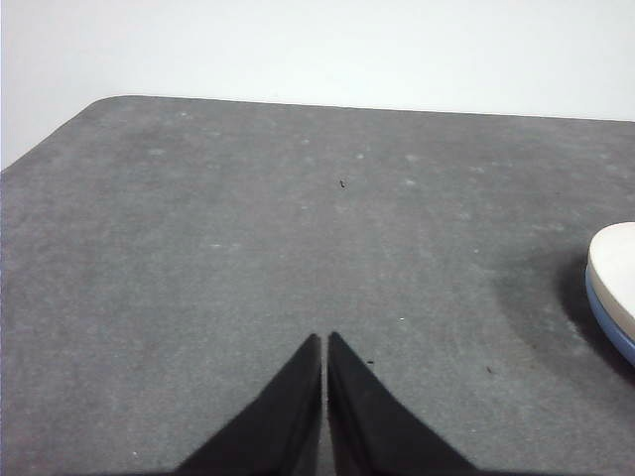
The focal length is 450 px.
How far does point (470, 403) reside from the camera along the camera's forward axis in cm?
25.4

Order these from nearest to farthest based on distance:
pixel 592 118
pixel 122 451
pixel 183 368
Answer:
1. pixel 122 451
2. pixel 183 368
3. pixel 592 118

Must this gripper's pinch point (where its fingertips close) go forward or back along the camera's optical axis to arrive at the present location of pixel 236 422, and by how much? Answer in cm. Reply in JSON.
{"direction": "back", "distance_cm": 4.4}

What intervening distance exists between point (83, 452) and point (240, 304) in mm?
123

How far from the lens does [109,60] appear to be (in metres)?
0.645

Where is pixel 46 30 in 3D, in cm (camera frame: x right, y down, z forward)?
(-38.2, -28.6, 61.8)

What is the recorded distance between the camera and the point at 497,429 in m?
0.240

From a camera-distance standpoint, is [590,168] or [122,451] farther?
[590,168]

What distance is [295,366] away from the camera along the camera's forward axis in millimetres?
102

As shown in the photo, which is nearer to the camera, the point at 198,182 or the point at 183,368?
the point at 183,368

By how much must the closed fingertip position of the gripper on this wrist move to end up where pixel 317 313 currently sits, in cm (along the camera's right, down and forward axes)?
(-0.6, 2.2, 18.2)

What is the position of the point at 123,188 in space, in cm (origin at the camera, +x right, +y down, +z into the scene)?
(-19.3, -4.8, 43.3)

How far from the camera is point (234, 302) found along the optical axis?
0.310 m

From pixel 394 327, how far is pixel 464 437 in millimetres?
82

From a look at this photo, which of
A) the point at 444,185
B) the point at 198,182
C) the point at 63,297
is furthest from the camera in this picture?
the point at 444,185

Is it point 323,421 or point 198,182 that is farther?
point 198,182

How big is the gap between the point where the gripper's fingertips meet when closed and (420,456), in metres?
0.056

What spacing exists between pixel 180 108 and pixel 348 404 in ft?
2.096

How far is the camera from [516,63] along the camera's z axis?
0.681 meters

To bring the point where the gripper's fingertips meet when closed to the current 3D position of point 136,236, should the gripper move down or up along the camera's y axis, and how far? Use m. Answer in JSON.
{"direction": "up", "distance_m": 0.031}

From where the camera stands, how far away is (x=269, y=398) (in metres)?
0.087

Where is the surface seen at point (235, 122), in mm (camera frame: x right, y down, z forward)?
(-122, -158, 614)

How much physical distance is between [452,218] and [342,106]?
0.341 metres

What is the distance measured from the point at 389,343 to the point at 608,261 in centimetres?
18.3

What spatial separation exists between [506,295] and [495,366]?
0.253 feet

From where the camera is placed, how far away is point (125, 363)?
0.260m

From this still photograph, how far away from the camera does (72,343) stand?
10.62 inches
